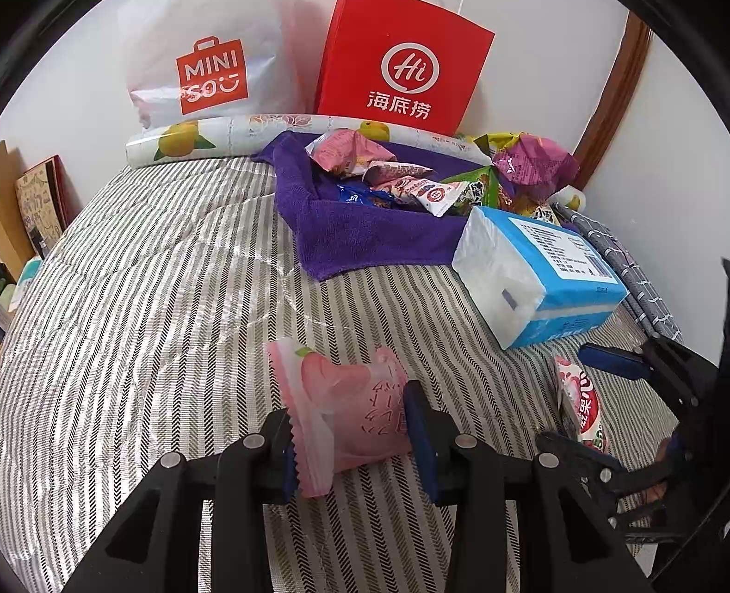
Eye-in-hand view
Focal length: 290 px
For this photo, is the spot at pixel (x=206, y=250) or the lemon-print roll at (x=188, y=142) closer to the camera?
The spot at pixel (x=206, y=250)

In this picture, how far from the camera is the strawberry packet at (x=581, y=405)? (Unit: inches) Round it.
5 inches

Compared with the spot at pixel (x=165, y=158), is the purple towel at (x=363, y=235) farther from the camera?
Nope

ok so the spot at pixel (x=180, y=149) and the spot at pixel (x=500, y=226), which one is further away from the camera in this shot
The spot at pixel (x=180, y=149)

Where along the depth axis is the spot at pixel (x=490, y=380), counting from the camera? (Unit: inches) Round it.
6 inches

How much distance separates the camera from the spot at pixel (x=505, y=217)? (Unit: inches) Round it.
7 inches

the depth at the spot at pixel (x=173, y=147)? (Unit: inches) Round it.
10 inches

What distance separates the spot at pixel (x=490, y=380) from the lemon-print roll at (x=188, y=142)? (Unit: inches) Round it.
15 inches

